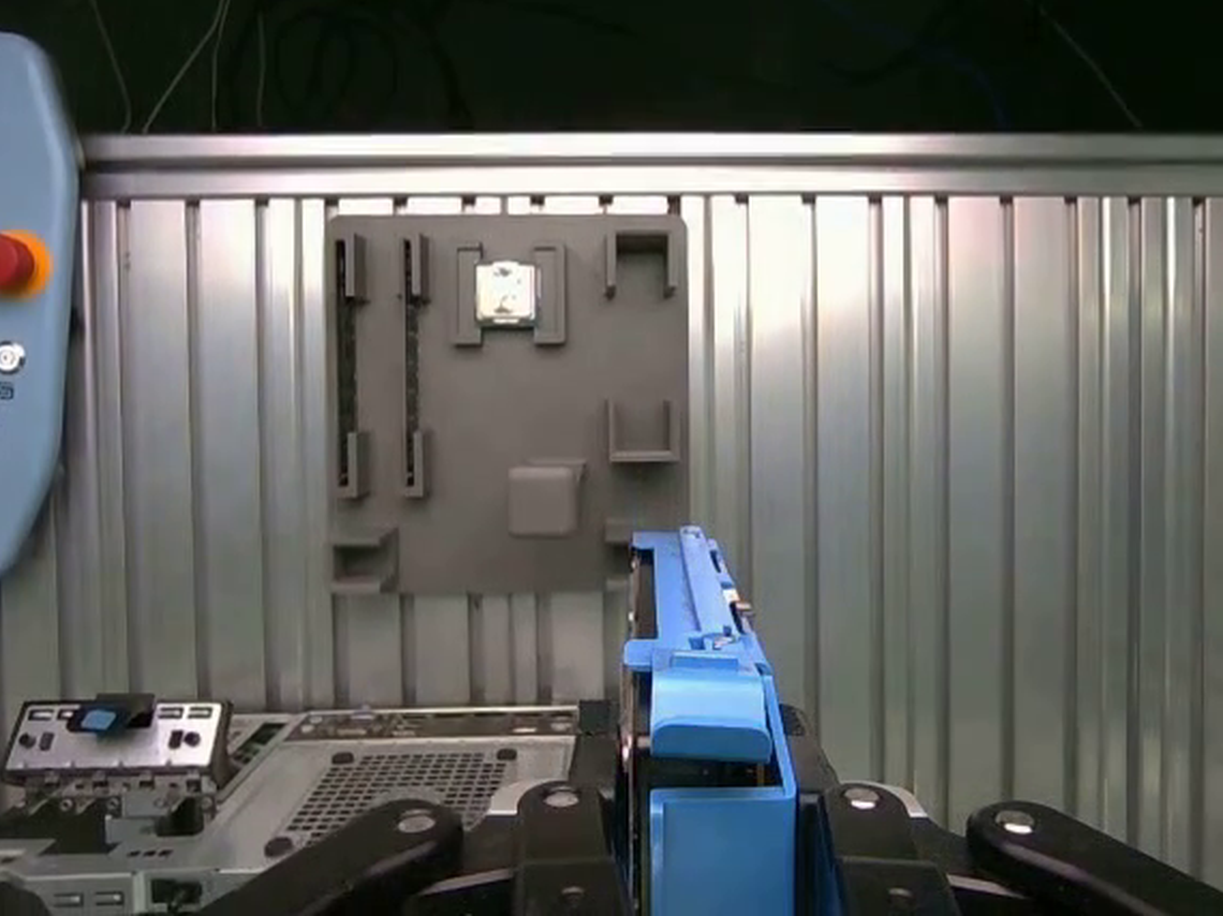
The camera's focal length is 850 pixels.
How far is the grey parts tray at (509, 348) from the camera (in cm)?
48.8
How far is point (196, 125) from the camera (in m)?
1.304
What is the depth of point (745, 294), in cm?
50.2
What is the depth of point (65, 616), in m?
0.490
